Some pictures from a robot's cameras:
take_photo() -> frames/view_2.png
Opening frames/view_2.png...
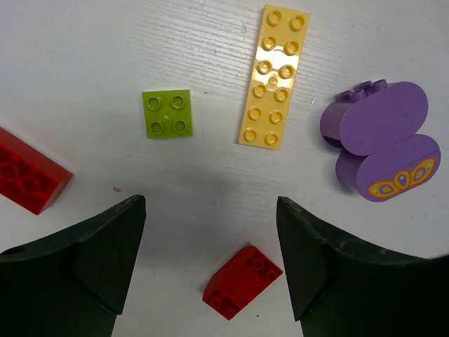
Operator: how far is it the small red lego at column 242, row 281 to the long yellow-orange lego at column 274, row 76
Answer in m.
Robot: 0.160 m
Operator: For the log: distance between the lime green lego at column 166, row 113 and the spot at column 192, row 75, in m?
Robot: 0.037 m
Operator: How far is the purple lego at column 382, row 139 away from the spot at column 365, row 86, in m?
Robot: 0.041 m
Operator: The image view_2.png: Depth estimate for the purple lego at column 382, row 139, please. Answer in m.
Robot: 0.187 m
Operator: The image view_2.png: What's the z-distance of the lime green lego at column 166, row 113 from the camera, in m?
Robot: 0.186 m
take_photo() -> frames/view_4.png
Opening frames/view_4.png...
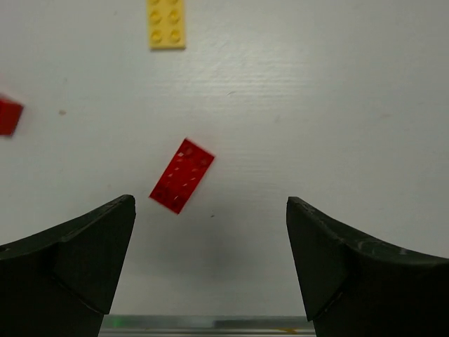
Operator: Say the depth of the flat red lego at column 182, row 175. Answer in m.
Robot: 0.245 m
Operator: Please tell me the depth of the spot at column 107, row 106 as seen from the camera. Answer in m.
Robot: 0.254 m
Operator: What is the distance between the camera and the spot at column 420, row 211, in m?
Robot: 0.273 m
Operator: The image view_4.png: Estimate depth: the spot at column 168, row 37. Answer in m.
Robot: 0.237 m
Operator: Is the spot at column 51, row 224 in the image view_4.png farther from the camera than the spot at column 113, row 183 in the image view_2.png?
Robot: Yes
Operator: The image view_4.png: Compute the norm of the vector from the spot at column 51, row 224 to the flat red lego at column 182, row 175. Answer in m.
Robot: 0.147 m
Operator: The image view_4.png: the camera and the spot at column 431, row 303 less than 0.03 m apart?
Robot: No
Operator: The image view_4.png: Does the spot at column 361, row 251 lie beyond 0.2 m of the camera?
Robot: No
